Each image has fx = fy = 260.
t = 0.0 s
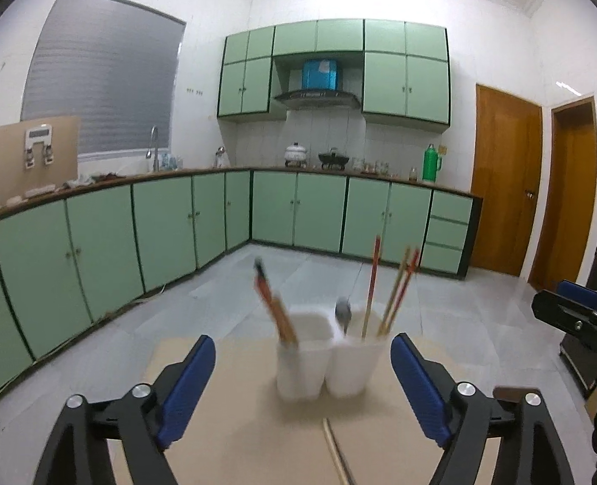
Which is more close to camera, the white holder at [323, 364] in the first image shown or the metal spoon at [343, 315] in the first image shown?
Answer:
the white holder
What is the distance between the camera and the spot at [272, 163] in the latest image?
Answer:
290 cm
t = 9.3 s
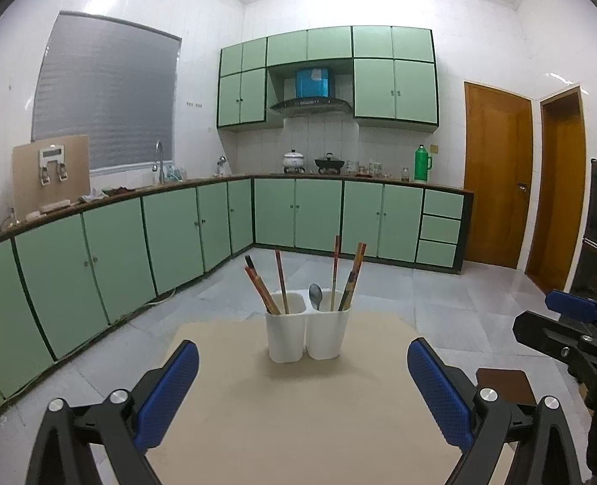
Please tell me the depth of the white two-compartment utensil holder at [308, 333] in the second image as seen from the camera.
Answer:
45 cm
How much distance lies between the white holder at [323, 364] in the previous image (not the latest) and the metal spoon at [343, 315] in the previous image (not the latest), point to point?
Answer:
8 cm
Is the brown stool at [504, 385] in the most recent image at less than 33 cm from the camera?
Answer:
no
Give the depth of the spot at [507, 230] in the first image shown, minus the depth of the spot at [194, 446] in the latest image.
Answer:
189 cm
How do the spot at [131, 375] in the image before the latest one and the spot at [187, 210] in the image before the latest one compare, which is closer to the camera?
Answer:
the spot at [131, 375] in the image before the latest one
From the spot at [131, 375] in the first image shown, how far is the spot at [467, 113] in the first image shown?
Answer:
335 cm
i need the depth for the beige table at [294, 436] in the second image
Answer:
30 cm
